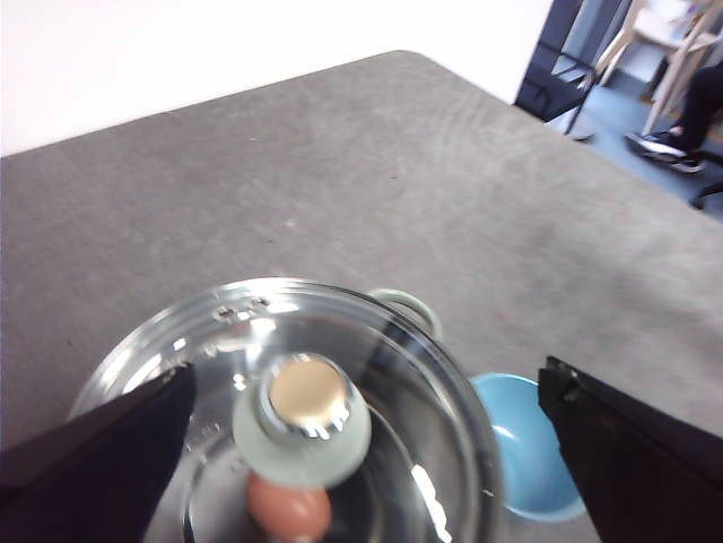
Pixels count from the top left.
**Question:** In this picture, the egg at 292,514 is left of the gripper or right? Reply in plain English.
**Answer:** Looks like left.

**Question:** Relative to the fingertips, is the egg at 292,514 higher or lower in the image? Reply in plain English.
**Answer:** In the image, the egg at 292,514 appears lower than the fingertips.

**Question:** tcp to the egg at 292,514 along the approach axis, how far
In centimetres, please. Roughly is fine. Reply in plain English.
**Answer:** Estimated 13 cm.

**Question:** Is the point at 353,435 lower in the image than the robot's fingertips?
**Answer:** Yes.

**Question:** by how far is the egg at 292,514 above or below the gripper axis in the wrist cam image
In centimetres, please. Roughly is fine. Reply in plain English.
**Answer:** The egg at 292,514 is 18 cm down.

